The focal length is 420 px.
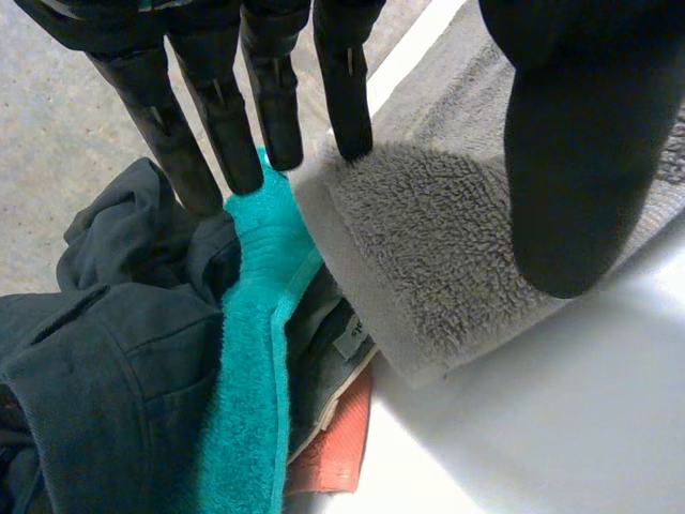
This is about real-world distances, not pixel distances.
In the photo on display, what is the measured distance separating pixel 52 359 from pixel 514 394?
172 mm

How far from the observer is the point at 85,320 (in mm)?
174

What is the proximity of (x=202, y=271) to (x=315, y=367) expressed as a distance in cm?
10.3

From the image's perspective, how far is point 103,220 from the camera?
0.24 meters

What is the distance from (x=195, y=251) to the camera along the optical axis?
0.863 ft

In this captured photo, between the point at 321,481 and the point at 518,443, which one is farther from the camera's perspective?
the point at 321,481

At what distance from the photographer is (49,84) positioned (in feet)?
1.75

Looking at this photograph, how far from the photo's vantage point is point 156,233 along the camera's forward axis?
25.1 cm

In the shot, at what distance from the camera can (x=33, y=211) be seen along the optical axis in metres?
0.56

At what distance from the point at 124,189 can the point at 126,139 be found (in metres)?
0.37

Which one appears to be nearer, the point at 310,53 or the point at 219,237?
the point at 219,237

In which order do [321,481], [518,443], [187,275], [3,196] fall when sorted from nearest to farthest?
[518,443]
[321,481]
[187,275]
[3,196]

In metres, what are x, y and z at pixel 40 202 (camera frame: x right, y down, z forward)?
(-0.405, -0.077, 0.555)

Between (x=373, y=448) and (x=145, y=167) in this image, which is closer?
(x=373, y=448)

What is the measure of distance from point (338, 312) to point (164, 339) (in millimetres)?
81

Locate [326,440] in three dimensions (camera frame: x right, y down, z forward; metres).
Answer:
(-0.007, 0.077, 0.180)

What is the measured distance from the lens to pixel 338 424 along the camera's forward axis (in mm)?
181

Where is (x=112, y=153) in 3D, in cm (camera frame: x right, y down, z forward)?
(-31.7, -14.7, 57.4)

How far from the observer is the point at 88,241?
23.7 centimetres

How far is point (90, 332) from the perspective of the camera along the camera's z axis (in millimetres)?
171

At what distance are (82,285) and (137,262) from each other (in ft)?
0.10

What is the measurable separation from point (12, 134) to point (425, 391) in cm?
61.8

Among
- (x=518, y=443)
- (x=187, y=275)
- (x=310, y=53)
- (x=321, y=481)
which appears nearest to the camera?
(x=518, y=443)
